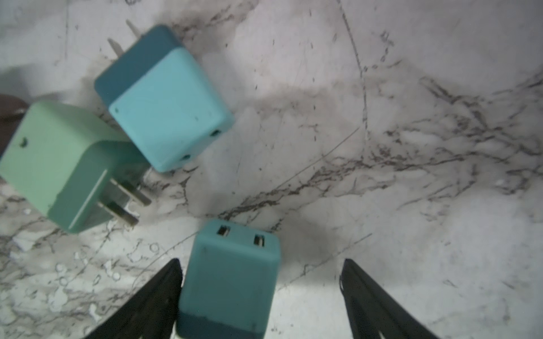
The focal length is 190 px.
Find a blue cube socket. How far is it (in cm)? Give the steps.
Position in the image: (157, 93)
Edge pixels: (125, 131), (201, 70)
Span in the image = sqrt((201 - 125)^2 + (131 - 70)^2) = 97 px
True span ≈ 4.0 cm
Distance = focal length * true span / span in the image = 190 * 4.0 / 97 = 7.8 cm
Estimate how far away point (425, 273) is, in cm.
10.4
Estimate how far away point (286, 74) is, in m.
0.10
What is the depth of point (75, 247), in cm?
11.2
